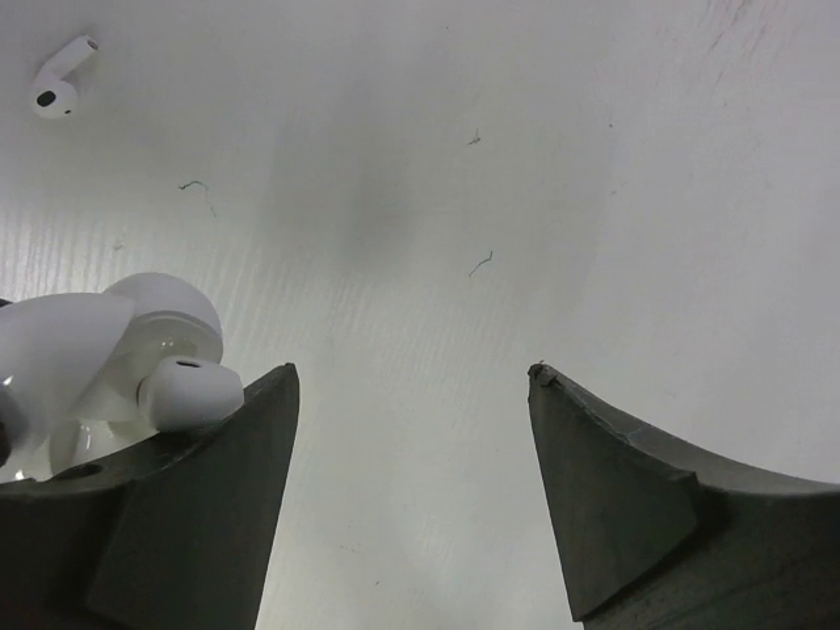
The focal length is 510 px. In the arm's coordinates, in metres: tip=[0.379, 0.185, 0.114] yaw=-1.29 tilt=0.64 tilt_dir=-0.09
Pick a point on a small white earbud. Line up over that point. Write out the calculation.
Small white earbud: at (188, 393)
Going straight down, the gripper lands at: (358, 291)
Error right in the image: about -0.054 m
Error up in the image: about 0.018 m, after correcting for the viewing angle (in raw pixels, the point is below the landing spot)
Image right, in the arm's axes = (cos(yaw), sin(yaw)) = (cos(-1.29), sin(-1.29)) = (0.277, -0.961)
Image up, in the arm's axes = (-sin(yaw), cos(yaw)) = (0.961, 0.277)
Move = error right * image right + error up * image up = -0.054 * (0.277, -0.961) + 0.018 * (0.961, 0.277) = (0.002, 0.057) m
New position = tip + move = (0.379, 0.185) + (0.002, 0.057) = (0.381, 0.242) m
Length of the move = sqrt(0.002^2 + 0.057^2) = 0.057 m
Lined up to begin with (within 0.02 m)? 0.057 >= 0.02, so no
